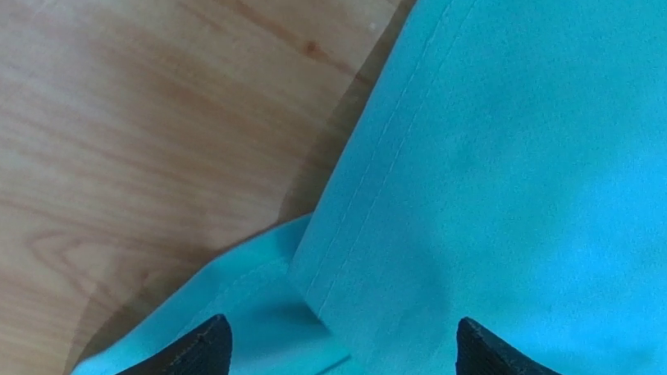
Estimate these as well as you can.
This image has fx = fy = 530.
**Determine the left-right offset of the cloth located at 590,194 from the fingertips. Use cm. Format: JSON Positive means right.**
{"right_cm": 7.7}

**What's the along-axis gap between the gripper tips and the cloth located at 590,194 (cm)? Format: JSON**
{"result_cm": 4.1}

